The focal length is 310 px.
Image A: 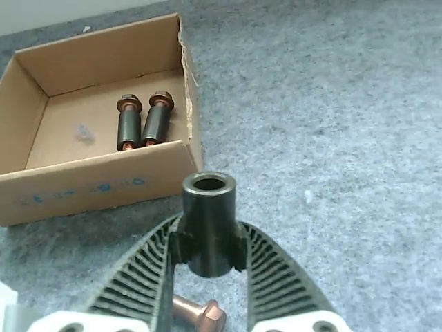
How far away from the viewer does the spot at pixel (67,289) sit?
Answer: 19.5 centimetres.
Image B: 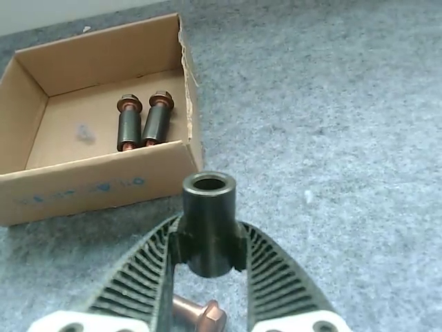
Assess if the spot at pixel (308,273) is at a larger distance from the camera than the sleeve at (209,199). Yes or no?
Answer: yes
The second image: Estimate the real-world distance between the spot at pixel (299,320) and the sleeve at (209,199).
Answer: Approximately 4.2 centimetres.
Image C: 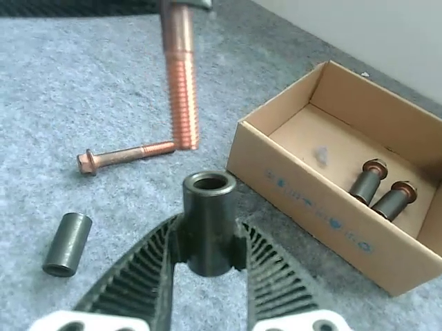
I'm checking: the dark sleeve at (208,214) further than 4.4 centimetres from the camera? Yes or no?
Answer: yes
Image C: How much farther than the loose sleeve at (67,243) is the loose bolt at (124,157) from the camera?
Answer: 5.7 centimetres more distance.
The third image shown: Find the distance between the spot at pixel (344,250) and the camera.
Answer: The spot at pixel (344,250) sits about 21.5 centimetres away.
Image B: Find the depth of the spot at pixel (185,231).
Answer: Around 10.6 centimetres.
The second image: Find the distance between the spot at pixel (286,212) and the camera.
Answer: 19.9 centimetres from the camera.
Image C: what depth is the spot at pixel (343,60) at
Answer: Around 42.5 centimetres.
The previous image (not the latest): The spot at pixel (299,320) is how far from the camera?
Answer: About 7.3 centimetres.
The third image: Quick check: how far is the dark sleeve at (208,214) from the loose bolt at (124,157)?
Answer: 15.6 centimetres
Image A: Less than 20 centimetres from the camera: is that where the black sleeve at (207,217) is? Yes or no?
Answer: yes
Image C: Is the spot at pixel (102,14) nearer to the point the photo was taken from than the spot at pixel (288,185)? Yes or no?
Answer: yes
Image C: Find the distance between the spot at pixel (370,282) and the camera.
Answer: I'd say 21.5 centimetres.
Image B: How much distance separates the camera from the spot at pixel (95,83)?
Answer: I'd say 30.7 centimetres.
